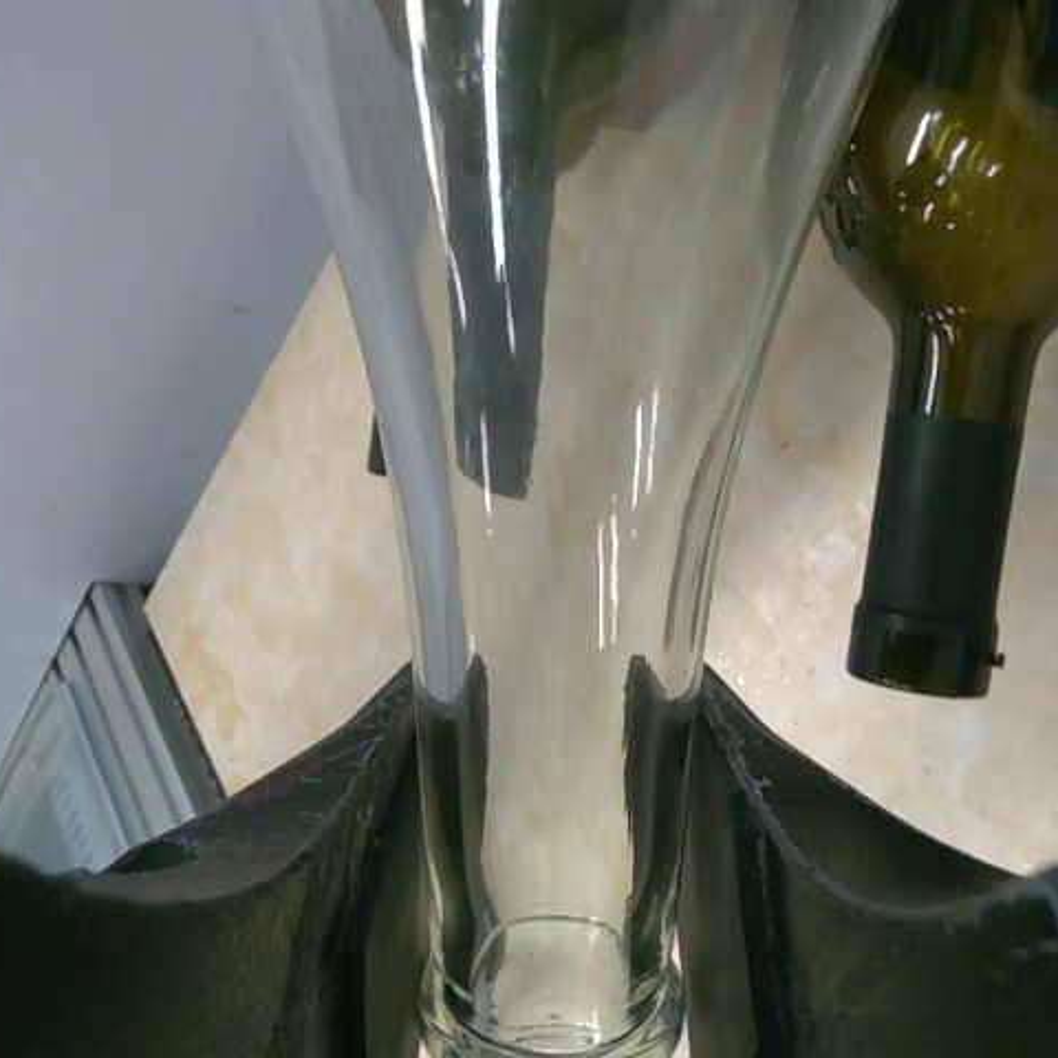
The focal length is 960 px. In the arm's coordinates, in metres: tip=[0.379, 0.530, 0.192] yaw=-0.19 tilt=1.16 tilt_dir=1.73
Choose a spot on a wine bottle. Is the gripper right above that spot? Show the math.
Wine bottle: at (959, 210)
Going straight down, the gripper lands at: (921, 684)
Gap right in the image: about 0.048 m
Gap up in the image: about 0.090 m
Image right, in the arm's axes = (cos(yaw), sin(yaw)) = (cos(-0.19), sin(-0.19)) = (0.982, -0.189)
Image up, in the arm's axes = (-sin(yaw), cos(yaw)) = (0.189, 0.982)
Move = gap right * image right + gap up * image up = 0.048 * (0.982, -0.189) + 0.090 * (0.189, 0.982) = (0.064, 0.079) m
New position = tip + move = (0.379, 0.530) + (0.064, 0.079) = (0.443, 0.609) m
Distance to move = sqrt(0.064^2 + 0.079^2) = 0.102 m
Lined up (within 0.02 m)? 0.102 >= 0.02, so no
